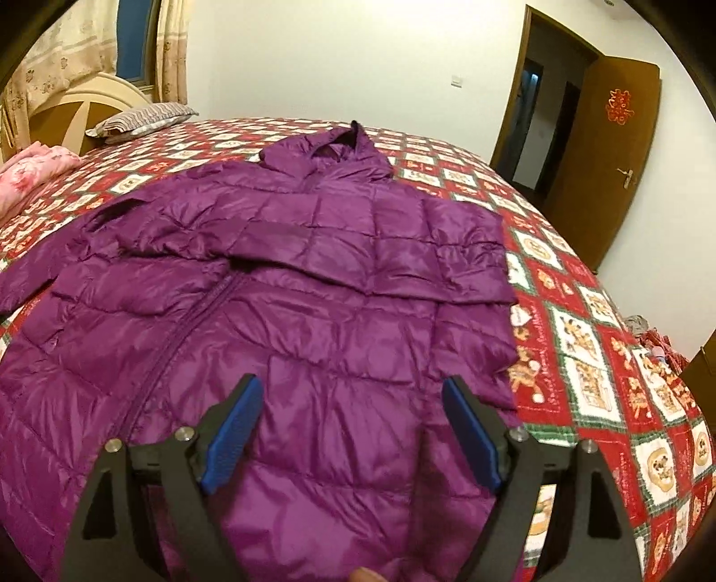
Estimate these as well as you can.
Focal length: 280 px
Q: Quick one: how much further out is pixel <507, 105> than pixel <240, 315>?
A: 1293 millimetres behind.
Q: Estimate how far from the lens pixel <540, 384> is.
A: Around 167 millimetres.
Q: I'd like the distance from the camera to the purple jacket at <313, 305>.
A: About 175 millimetres from the camera.
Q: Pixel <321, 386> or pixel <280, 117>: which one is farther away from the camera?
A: The more distant is pixel <280, 117>.
